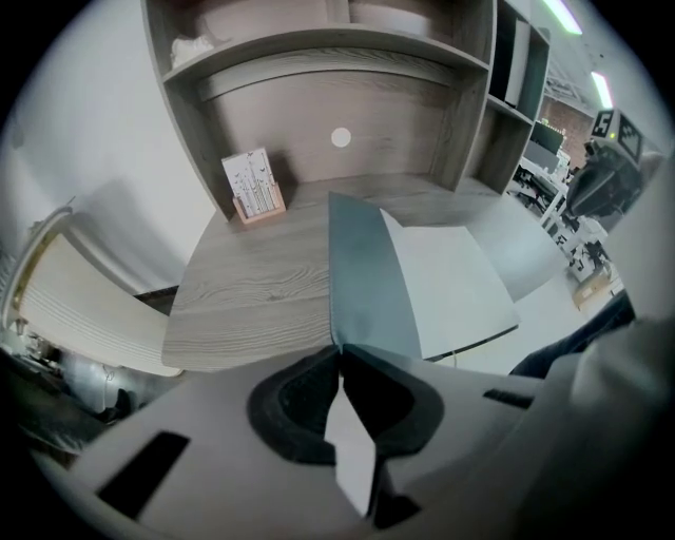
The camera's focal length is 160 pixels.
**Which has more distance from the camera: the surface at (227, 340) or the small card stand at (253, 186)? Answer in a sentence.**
In terms of distance to the camera, between the small card stand at (253, 186) and the surface at (227, 340) the larger belongs to the small card stand at (253, 186).

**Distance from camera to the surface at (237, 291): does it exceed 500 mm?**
No

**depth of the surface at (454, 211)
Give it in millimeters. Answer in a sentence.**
The surface at (454, 211) is at a depth of 320 mm.

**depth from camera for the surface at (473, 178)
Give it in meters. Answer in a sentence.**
Relative to the camera, the surface at (473, 178) sits at a depth of 0.447 m.

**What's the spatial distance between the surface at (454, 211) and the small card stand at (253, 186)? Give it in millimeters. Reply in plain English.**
Straight-line distance, the surface at (454, 211) to the small card stand at (253, 186): 456 mm.

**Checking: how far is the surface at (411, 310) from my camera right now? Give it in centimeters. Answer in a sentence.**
The surface at (411, 310) sits 18.7 cm from the camera.

